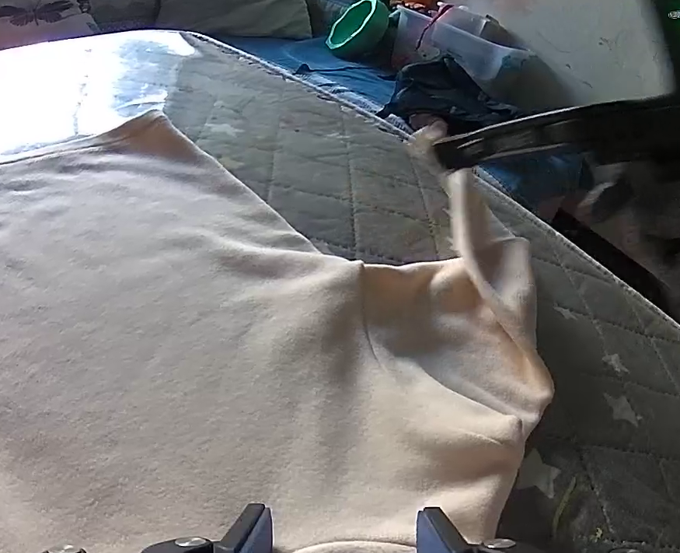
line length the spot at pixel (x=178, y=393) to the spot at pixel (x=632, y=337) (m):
0.280
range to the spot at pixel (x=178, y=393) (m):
0.197
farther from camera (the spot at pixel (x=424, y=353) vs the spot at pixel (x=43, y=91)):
spot at pixel (x=43, y=91)
